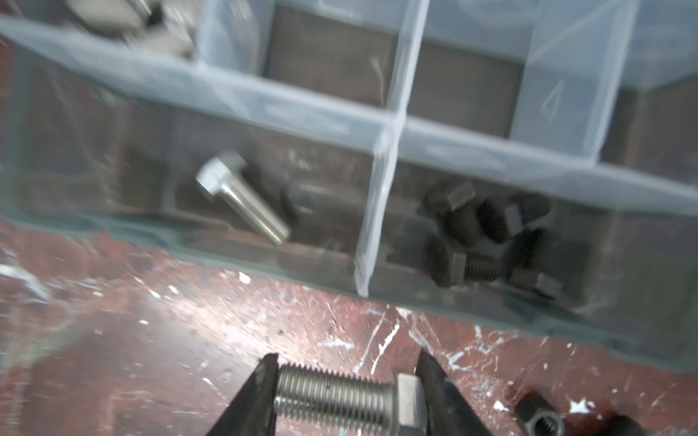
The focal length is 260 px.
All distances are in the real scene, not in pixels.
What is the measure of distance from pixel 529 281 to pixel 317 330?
11.8 cm

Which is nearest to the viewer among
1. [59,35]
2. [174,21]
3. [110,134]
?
[59,35]

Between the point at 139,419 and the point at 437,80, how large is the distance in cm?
25.7

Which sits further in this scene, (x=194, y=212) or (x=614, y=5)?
(x=194, y=212)

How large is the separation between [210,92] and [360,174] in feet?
0.264

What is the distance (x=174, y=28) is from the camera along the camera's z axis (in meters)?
0.110

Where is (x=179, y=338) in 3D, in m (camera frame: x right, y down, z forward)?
(-0.101, 0.067, 0.152)

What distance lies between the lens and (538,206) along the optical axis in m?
0.139

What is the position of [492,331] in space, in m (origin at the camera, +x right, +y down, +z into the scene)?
(0.087, 0.065, 0.159)

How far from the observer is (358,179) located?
0.486ft

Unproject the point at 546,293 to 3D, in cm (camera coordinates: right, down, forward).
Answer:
(9.9, 3.5, 13.1)

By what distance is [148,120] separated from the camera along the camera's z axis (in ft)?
0.466

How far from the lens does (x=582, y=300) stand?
0.156m

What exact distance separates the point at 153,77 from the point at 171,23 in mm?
26

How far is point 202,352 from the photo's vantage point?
0.501 ft

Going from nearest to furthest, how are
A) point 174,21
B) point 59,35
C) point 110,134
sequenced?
point 59,35 < point 174,21 < point 110,134

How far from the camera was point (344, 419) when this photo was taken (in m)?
0.085

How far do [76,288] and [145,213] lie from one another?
63mm

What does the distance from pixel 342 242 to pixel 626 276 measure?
15.4 cm

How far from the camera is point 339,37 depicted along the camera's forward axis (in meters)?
0.145

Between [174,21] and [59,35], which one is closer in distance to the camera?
[59,35]

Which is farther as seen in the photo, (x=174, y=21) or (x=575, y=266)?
(x=575, y=266)

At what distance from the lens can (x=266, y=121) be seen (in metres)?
0.133
